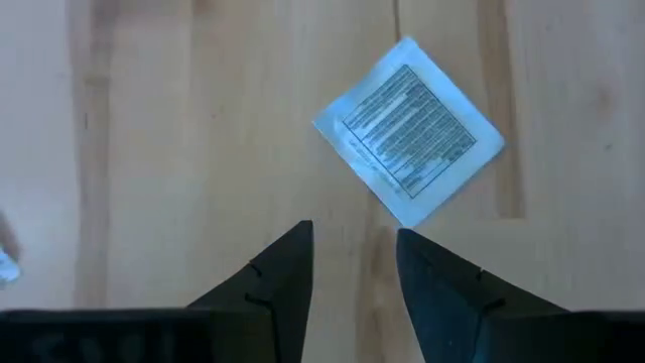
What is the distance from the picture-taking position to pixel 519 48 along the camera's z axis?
13.1 centimetres

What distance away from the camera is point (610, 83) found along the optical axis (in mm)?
128

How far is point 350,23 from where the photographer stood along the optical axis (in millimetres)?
134

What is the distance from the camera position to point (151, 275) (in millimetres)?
126

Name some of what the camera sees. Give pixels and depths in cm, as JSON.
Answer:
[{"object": "square packet", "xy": [409, 131], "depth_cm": 12.8}]

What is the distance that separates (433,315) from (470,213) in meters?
0.058

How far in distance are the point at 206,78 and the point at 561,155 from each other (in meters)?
0.145

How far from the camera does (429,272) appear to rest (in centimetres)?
8.0

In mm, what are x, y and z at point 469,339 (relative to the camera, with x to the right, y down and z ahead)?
(28, 31, 64)

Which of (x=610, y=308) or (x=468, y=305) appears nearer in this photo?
(x=468, y=305)

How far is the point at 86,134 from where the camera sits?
13.3cm

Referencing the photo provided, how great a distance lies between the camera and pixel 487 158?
12.6cm

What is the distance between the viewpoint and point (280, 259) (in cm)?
8.0

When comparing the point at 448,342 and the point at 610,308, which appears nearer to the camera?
the point at 448,342

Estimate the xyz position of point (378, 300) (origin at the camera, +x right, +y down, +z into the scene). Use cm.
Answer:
(2.0, 4.4, 12.2)

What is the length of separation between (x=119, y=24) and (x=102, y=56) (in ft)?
0.051

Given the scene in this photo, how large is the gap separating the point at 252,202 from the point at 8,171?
0.334ft
